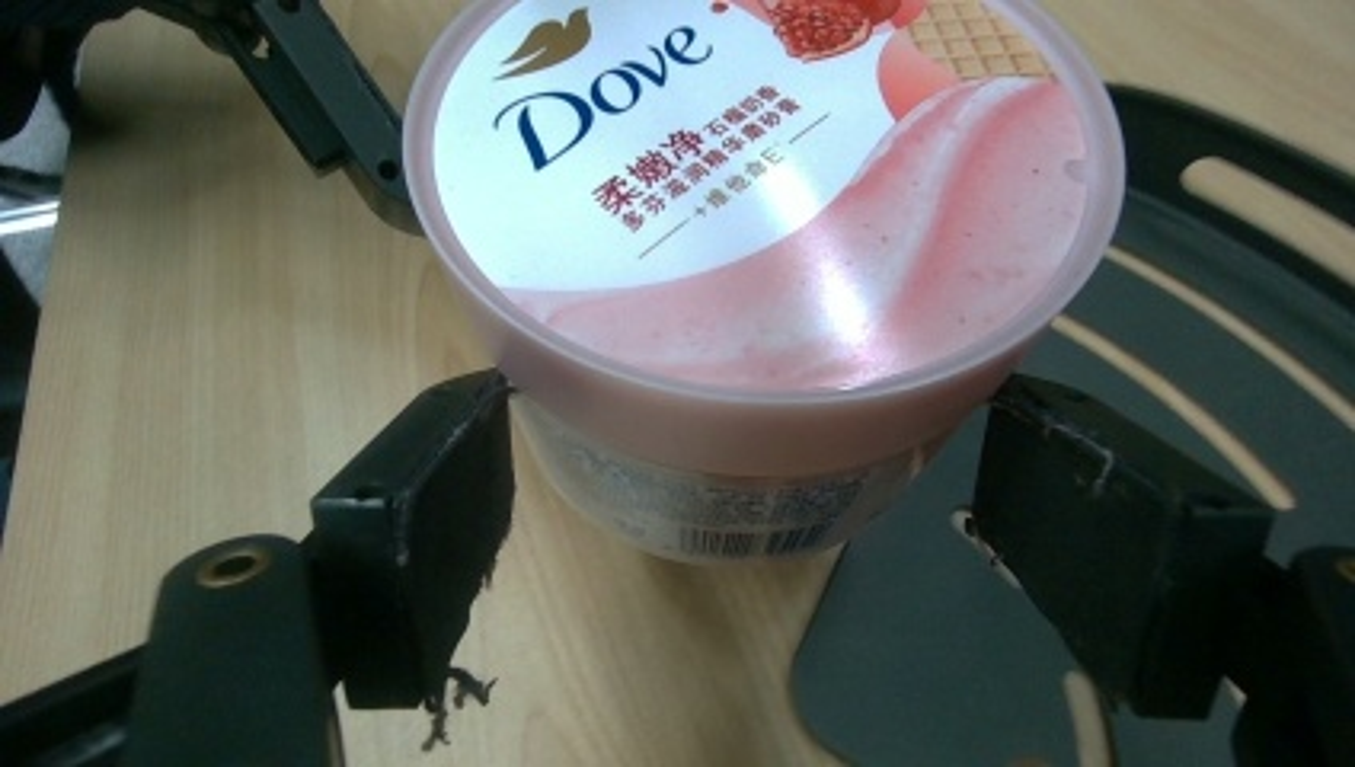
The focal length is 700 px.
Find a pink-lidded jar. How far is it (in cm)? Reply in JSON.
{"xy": [768, 199], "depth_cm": 7.4}
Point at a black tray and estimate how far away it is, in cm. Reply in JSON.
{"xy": [934, 663], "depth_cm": 16.8}
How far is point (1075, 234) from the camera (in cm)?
7.2
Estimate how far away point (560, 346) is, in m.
0.066
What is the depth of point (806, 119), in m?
0.078
